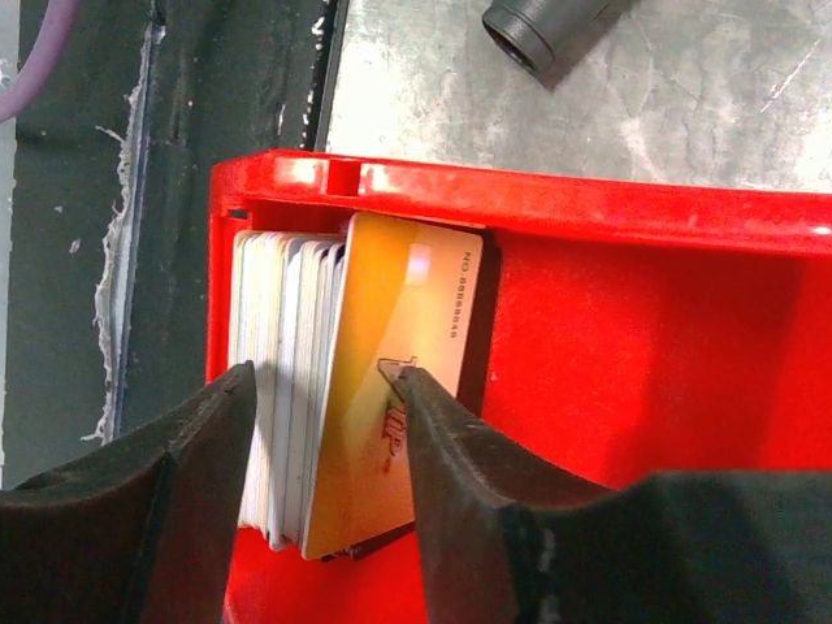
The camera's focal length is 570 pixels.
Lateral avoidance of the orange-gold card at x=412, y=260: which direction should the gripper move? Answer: left
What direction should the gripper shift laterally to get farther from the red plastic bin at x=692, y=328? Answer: left
